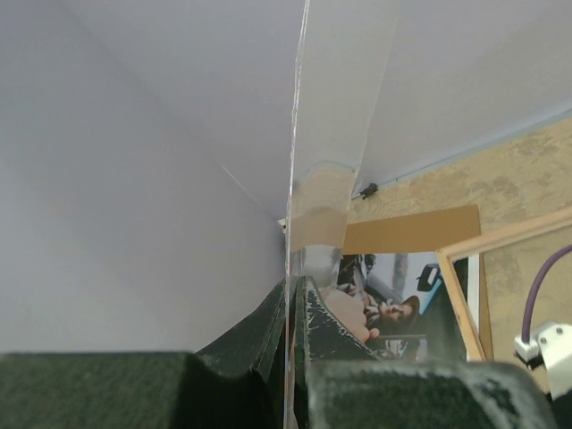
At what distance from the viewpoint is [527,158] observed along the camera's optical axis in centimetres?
66.2

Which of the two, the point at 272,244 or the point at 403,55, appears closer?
the point at 403,55

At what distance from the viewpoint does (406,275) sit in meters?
0.661

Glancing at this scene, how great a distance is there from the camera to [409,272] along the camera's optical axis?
66.1 centimetres

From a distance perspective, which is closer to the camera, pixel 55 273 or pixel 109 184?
pixel 55 273

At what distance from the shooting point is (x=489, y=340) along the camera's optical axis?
0.534 metres

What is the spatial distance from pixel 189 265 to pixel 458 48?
0.553 metres

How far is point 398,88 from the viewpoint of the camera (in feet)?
2.165

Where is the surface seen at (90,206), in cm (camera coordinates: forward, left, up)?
(49.3, 24.0, 0.9)

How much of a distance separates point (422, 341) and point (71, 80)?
62.9cm

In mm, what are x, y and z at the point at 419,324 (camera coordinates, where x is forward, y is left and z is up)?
(600, -216, -178)

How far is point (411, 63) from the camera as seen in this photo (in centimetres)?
62.4

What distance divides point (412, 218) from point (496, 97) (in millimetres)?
266

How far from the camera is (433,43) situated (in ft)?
1.963

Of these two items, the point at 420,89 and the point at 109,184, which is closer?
the point at 109,184

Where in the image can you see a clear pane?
(325, 107)

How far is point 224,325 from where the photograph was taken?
633 millimetres

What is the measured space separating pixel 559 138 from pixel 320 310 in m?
0.748
